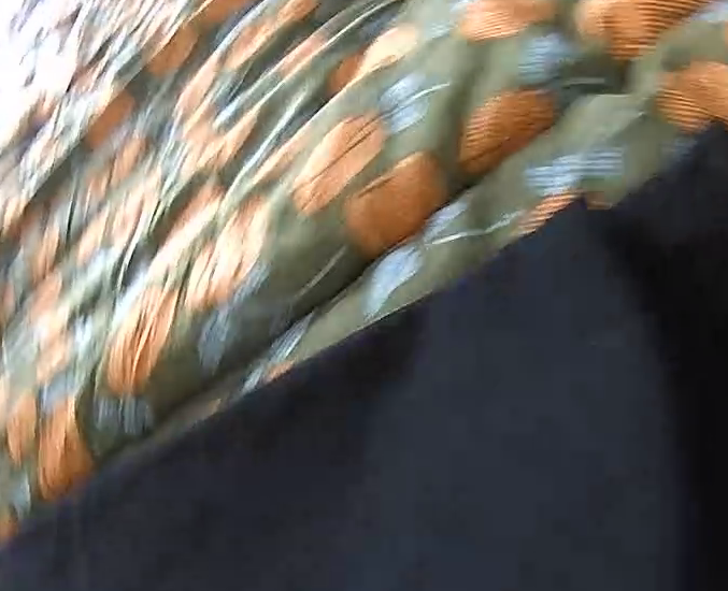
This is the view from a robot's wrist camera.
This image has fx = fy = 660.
> Estimate how far from the lens the spot at pixel [358, 118] is. Give it in m.
It's roughly 0.247 meters from the lens.
> Is the distance from the camera to the spot at pixel [193, 360] smaller than the distance from the camera to the spot at pixel [113, 127]? Yes or no?
Yes
> How far does the spot at pixel [661, 333] lie from the point of view of this shot (m)?
It's roughly 0.118 meters from the lens.
> how far between the spot at pixel [193, 360] and the spot at pixel [545, 415]
Give it in m.
They're about 0.161 meters apart.
> distance from the spot at pixel [661, 333] to the spot at pixel [358, 118] (m)?
That's roughly 0.160 meters.
